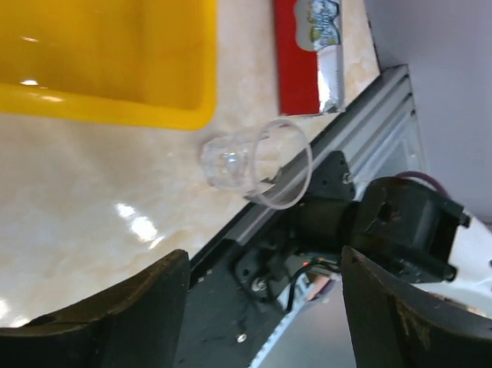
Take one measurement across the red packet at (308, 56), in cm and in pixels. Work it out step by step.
Actual span ≈ 6.0 cm
Opposite edges: (277, 57), (342, 55)
Span in the image = √((342 − 277)² + (57 − 55)²) = 65 px
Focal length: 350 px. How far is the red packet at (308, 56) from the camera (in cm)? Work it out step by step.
Distance = focal length × actual span ÷ span in the image = 350 × 6.0 ÷ 65 = 32.3 cm
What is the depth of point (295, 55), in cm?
31.4
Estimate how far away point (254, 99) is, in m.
0.316
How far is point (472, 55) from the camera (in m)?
0.453
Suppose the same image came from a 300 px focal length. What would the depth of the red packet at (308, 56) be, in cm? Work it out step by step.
Distance = focal length × actual span ÷ span in the image = 300 × 6.0 ÷ 65 = 27.7 cm
